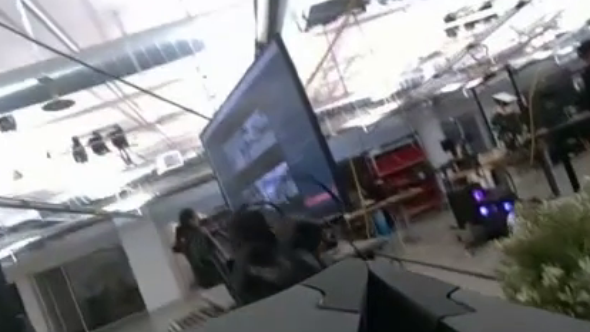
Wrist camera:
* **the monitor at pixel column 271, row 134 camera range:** 51.2 inches.
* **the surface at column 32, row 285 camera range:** 201.4 inches.
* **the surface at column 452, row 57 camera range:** 204.7 inches.
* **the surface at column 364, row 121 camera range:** 204.6 inches.
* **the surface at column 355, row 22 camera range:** 198.9 inches.
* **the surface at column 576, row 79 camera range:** 184.5 inches.
